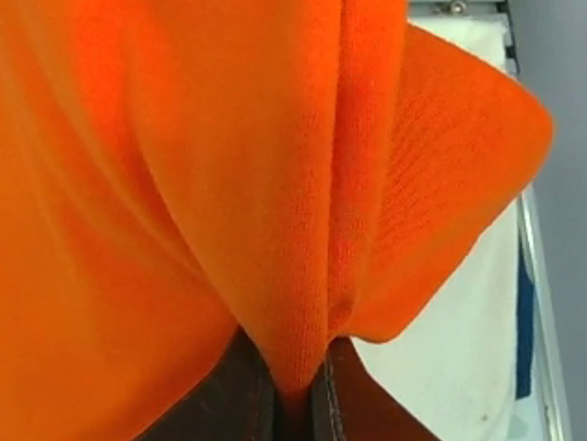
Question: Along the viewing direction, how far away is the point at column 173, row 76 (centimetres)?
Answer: Maybe 13 centimetres.

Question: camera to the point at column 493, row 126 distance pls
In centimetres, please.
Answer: Roughly 15 centimetres.

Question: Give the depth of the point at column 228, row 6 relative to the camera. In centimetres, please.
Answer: Somewhere near 12 centimetres.

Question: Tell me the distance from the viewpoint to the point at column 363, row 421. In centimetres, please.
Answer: I'd estimate 9 centimetres.

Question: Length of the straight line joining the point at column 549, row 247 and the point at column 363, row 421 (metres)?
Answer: I'd say 0.42 metres.

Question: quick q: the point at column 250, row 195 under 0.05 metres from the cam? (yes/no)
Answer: no

